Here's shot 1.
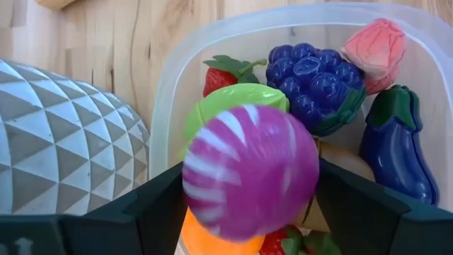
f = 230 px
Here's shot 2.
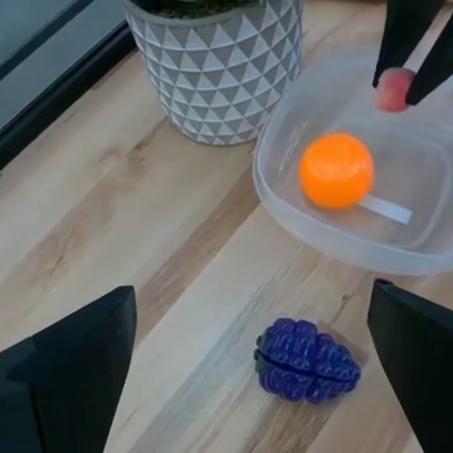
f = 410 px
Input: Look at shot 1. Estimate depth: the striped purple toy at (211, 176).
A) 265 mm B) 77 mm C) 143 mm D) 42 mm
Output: B
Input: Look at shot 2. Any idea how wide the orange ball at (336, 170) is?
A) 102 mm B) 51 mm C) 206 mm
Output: B
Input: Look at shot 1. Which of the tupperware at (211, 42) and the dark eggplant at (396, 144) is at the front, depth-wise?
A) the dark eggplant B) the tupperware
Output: A
